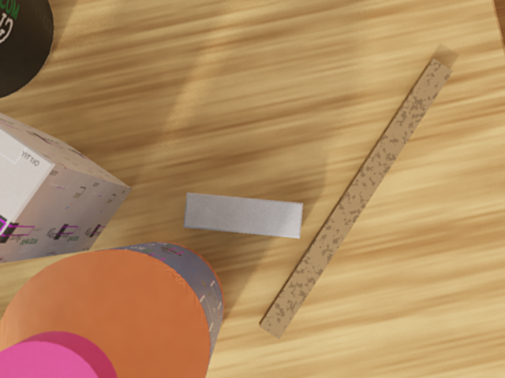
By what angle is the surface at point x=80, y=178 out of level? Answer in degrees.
90
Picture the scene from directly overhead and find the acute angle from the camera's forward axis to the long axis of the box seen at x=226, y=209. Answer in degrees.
87
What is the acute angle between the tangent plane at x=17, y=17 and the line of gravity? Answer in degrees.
0
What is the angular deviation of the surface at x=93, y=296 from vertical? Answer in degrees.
27
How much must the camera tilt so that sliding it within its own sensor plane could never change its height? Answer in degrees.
4
